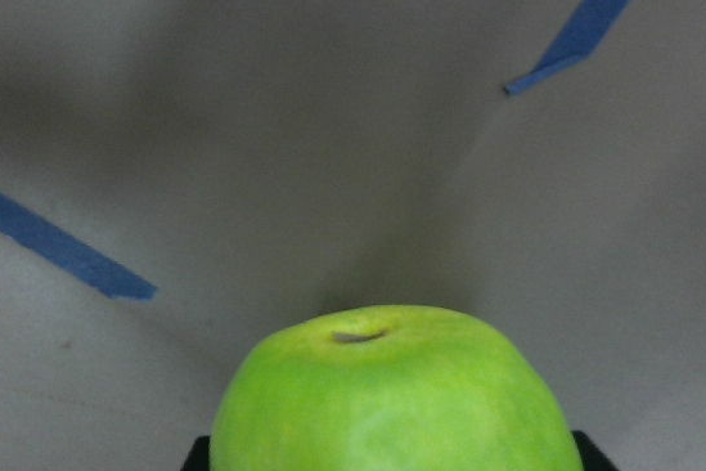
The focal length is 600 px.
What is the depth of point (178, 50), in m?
0.15
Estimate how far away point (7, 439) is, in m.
0.18
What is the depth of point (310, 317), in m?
0.17
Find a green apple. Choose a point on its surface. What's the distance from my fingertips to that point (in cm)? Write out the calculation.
Where the fingertips would meet: at (387, 452), depth ≈ 16.0 cm
Green apple: at (376, 424), depth ≈ 10.5 cm
Ahead = object depth − fingertip depth = 10.5 − 16.0 = -5.5 cm
Right of the fingertips ≈ -0.6 cm
Down from the fingertips ≈ -2.5 cm
Total distance = √(ahead² + right² + down²) = √((-5.5)² + (-0.6)² + (-2.5)²) = 6.1 cm
